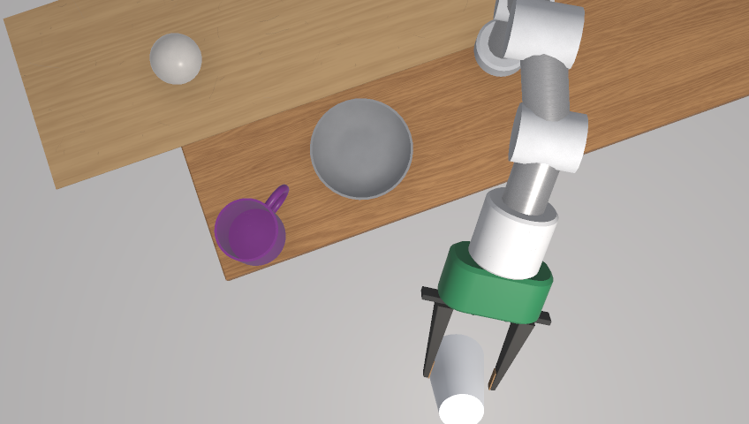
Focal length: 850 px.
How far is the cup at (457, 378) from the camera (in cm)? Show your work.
True size ≈ 5.6 cm
Edge pixels: (430, 378), (483, 378)
Size in pixels = 483 − 430 = 53 px
Depth = focal length × true size ÷ size in pixels = 850 × 5.6 ÷ 53 = 89.8 cm
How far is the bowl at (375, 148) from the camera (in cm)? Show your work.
True size ≈ 13.4 cm
Edge pixels: (310, 148), (412, 148)
Size in pixels = 412 − 310 = 102 px
Depth = focal length × true size ÷ size in pixels = 850 × 13.4 ÷ 102 = 111.7 cm
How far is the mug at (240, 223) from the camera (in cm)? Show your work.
True size ≈ 8.4 cm
Edge pixels: (216, 222), (284, 226)
Size in pixels = √((284 − 216)² + (226 − 222)²) = 68 px
Depth = focal length × true size ÷ size in pixels = 850 × 8.4 ÷ 68 = 105.0 cm
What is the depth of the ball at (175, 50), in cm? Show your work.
True size ≈ 6.5 cm
Edge pixels: (175, 33), (175, 84)
Size in pixels = 84 − 33 = 51 px
Depth = focal length × true size ÷ size in pixels = 850 × 6.5 ÷ 51 = 108.3 cm
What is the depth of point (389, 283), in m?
1.722
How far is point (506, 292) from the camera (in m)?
0.822
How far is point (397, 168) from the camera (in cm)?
112.1
